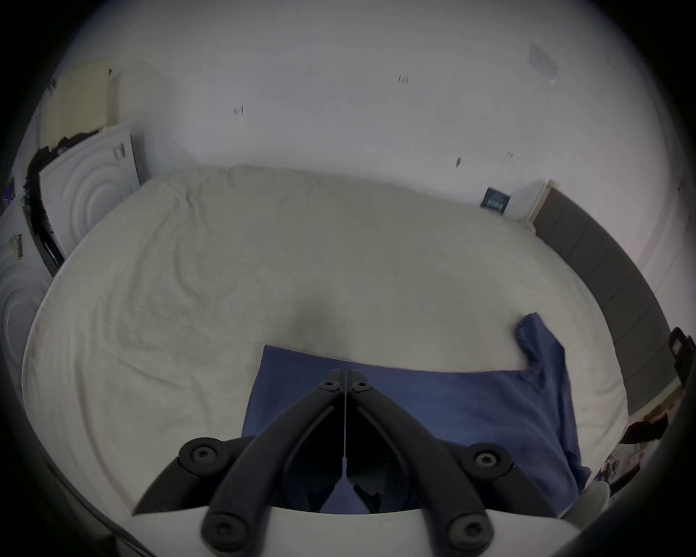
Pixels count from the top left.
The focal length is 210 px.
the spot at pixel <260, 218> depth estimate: 0.440 metres
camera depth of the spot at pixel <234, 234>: 0.382 metres
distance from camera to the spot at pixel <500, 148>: 0.679 metres
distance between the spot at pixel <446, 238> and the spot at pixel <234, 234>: 0.527 metres
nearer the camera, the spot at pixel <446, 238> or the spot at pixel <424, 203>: the spot at pixel <446, 238>
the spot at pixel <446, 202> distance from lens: 0.773 metres
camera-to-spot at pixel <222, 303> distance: 0.268 metres
